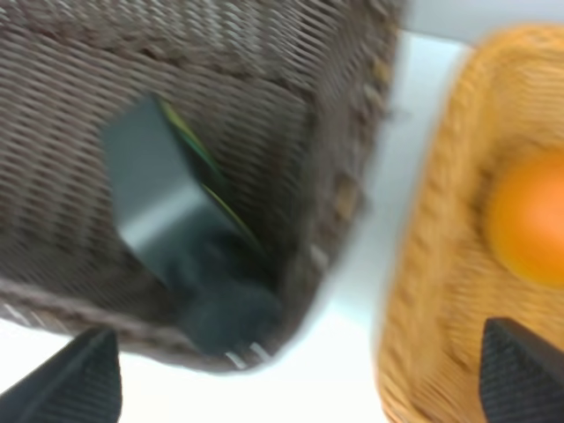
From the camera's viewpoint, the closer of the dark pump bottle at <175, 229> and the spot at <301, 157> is the dark pump bottle at <175, 229>.
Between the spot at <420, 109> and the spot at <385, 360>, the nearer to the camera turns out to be the spot at <385, 360>.
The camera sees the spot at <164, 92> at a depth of 0.34 meters.
